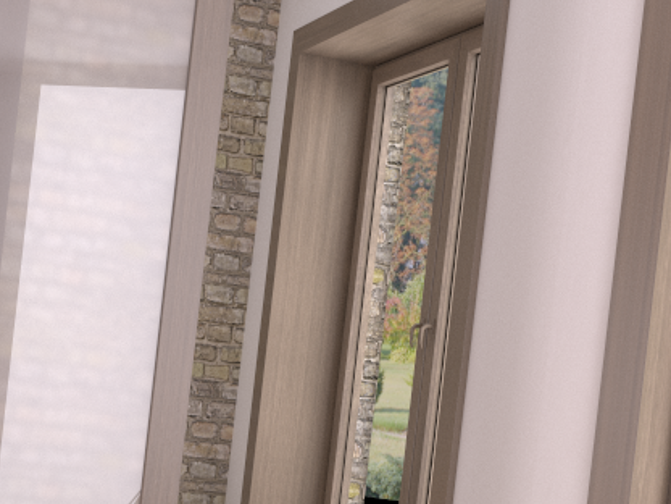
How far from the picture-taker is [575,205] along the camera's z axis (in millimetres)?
4247

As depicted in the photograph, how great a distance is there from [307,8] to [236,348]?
1.61 metres

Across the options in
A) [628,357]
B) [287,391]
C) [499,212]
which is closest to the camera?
[628,357]

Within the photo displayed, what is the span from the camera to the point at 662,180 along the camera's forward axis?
411 centimetres

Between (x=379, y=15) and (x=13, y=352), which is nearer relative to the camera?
(x=13, y=352)

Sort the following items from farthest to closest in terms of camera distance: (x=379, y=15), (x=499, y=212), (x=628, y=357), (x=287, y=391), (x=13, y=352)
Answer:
(x=287, y=391)
(x=379, y=15)
(x=499, y=212)
(x=628, y=357)
(x=13, y=352)

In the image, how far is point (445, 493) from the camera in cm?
464

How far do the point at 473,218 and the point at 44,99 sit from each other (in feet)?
5.26

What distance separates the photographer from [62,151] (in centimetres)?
373

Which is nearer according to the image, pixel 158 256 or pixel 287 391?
pixel 158 256

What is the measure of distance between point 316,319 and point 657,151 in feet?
8.79

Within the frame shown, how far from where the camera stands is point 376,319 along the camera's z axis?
247 inches

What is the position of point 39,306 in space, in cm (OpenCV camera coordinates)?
(-77, 14, 370)

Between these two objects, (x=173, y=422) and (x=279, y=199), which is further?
(x=279, y=199)

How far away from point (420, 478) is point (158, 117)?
7.60 ft

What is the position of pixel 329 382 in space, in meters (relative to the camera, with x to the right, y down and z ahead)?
(-0.03, 0.60, 6.56)

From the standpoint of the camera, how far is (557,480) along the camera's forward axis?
164 inches

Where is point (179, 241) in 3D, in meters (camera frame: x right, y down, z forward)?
(-0.42, -0.03, 3.83)

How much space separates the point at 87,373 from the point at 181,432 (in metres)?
0.30

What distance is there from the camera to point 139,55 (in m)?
3.82

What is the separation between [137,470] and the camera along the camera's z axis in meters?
3.78

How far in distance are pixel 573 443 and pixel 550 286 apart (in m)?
0.47

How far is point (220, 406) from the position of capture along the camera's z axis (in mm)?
6817
